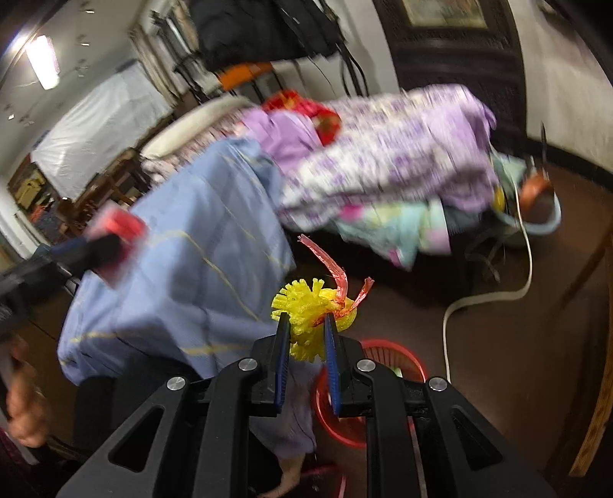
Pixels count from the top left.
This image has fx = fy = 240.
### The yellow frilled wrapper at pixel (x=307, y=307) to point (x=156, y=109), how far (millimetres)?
about 3666 mm

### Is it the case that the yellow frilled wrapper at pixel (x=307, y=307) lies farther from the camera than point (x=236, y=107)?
no

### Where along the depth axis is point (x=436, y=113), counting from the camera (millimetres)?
about 306 mm

